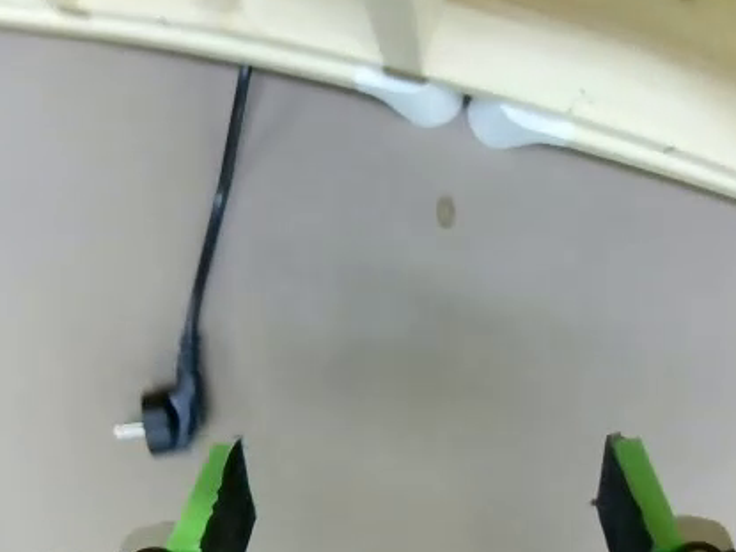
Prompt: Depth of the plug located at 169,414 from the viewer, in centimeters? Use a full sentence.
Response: The camera sees the plug located at 169,414 at a depth of 34.3 centimeters.

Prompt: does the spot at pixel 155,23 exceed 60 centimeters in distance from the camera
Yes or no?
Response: no

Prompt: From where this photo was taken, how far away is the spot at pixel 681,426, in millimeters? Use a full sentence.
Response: The spot at pixel 681,426 is at a depth of 330 millimeters.

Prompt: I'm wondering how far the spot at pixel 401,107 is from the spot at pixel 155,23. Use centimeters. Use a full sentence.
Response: In the real scene, the spot at pixel 155,23 and the spot at pixel 401,107 are separated by 13.5 centimeters, point to point.

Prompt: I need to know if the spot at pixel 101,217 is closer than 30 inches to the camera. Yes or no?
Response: yes

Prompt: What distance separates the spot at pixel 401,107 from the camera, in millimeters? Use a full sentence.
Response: From where the picture was taken, the spot at pixel 401,107 is about 320 millimeters away.

